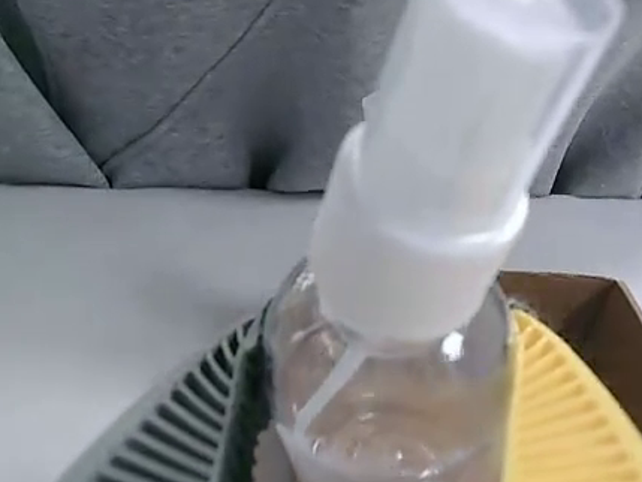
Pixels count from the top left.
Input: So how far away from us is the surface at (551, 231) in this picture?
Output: 17.6 in
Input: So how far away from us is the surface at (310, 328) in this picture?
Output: 4.0 in
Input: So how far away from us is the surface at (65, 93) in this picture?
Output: 14.1 in
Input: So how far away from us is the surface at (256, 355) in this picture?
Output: 4.6 in
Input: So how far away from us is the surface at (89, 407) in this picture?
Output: 11.9 in
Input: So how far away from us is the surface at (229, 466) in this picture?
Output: 3.7 in
